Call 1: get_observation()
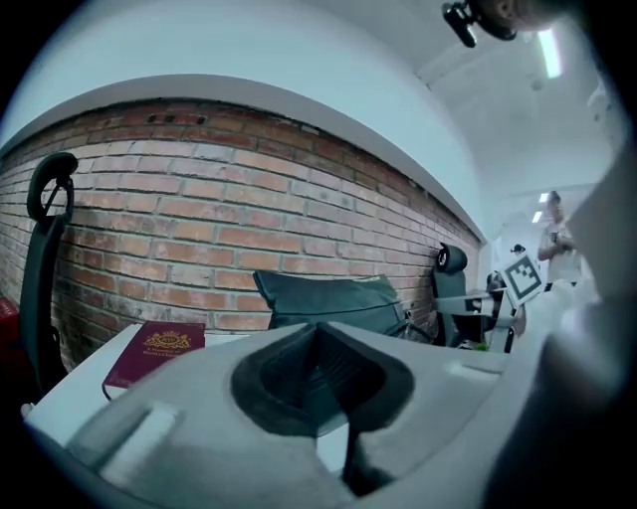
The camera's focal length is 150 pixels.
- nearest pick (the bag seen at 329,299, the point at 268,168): bag seen at 329,299
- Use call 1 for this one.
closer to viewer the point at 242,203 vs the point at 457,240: point at 242,203
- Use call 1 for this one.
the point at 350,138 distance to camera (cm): 45.6
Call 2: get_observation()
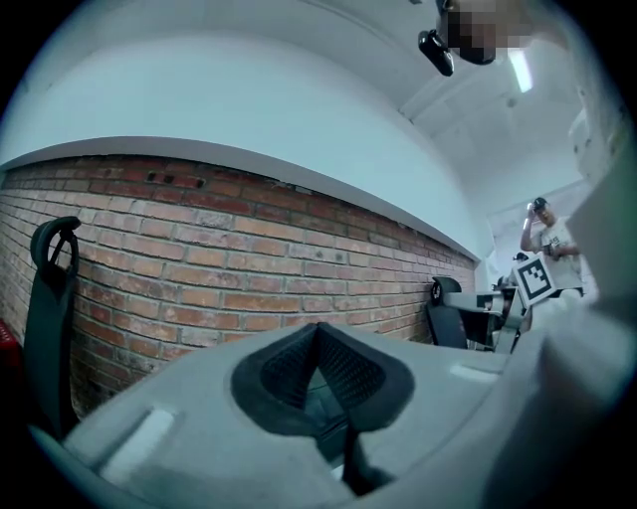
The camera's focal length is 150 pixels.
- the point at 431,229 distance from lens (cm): 75.7
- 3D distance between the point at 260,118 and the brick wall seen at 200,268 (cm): 50.5
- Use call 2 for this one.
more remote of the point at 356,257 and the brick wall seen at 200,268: point at 356,257
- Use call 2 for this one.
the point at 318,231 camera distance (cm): 55.4
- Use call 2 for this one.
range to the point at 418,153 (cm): 94.7
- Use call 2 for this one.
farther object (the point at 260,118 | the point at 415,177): point at 415,177
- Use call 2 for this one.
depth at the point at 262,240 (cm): 45.7
